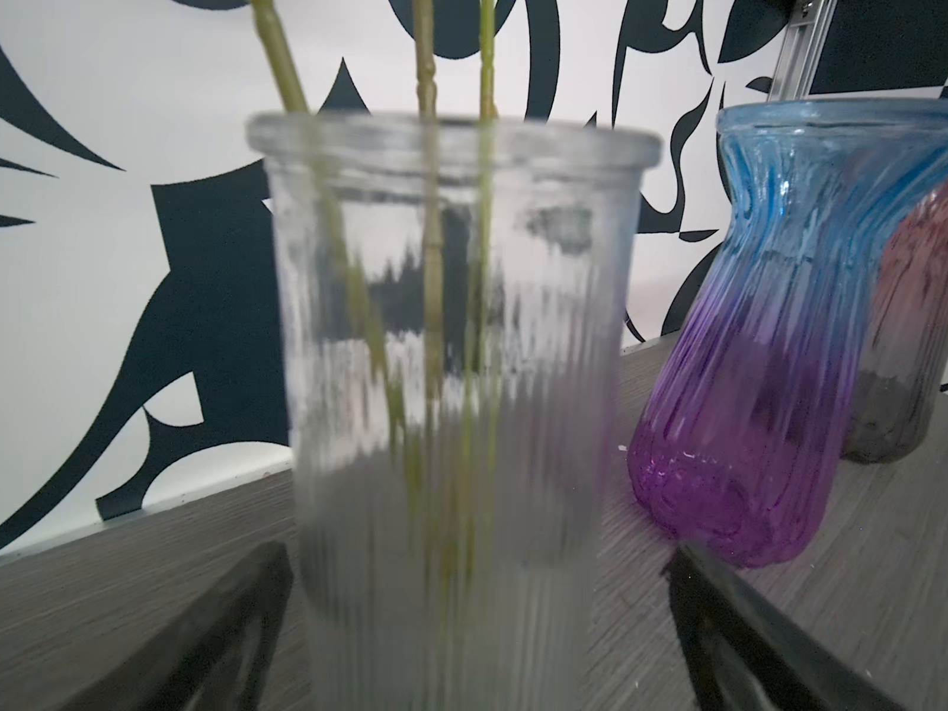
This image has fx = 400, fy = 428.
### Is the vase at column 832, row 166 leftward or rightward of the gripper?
right

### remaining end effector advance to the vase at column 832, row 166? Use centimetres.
11.2

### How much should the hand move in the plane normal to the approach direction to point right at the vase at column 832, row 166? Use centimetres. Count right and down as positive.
15.0, -7.4

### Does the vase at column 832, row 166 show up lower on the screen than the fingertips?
no

